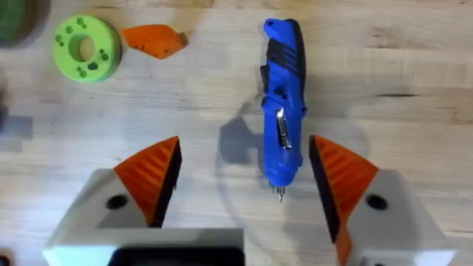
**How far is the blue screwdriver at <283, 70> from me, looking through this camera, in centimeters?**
31.9

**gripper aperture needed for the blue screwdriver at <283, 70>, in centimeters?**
5.2

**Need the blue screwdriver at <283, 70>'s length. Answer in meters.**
0.221

